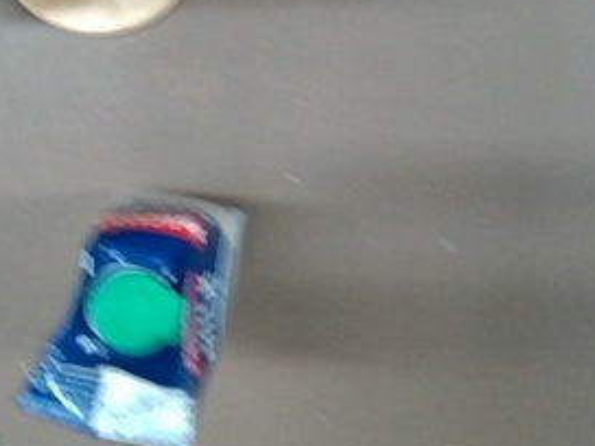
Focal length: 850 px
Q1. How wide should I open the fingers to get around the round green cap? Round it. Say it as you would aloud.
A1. four centimetres

